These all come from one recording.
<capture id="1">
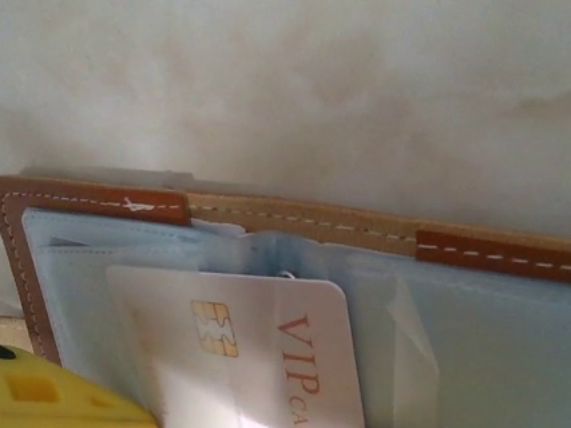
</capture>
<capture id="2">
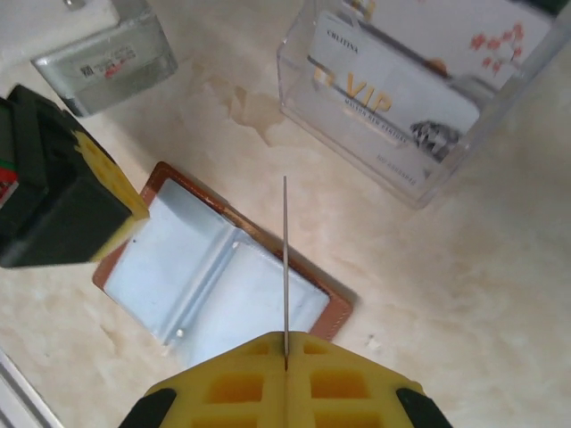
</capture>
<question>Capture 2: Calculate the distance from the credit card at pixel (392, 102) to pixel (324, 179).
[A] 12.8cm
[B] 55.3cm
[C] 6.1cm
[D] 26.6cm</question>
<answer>C</answer>
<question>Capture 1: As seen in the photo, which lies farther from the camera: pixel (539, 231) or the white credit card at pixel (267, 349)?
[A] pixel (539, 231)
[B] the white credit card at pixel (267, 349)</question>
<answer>B</answer>
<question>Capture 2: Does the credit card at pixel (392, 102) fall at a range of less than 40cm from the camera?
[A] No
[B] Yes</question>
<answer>B</answer>
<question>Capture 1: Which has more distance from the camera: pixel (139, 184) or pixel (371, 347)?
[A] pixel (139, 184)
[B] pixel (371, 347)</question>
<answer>A</answer>
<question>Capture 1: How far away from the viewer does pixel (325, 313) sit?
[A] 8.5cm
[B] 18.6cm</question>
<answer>A</answer>
